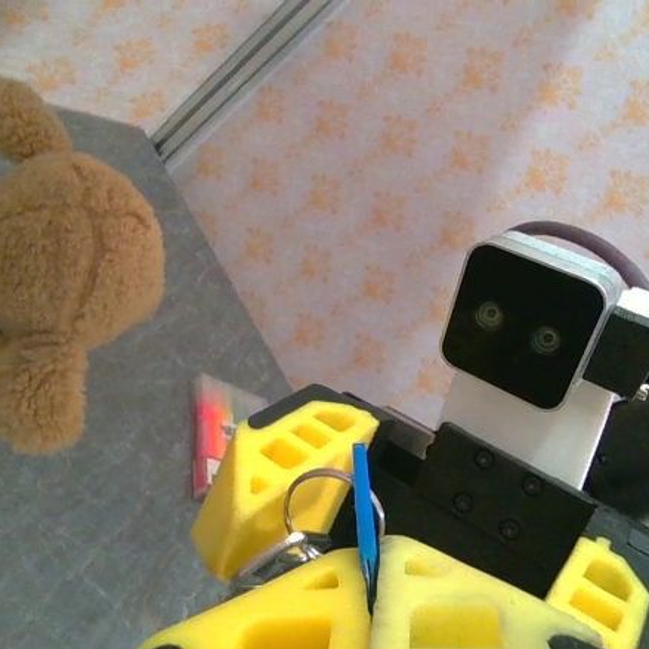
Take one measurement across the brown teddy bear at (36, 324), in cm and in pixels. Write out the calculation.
Physical span ≈ 21.9 cm
Edges: (36, 93), (36, 453)
Span in the image = 453 − 93 = 360 px
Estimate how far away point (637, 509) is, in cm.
22.7
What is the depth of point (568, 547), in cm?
16.5
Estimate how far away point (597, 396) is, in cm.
17.0
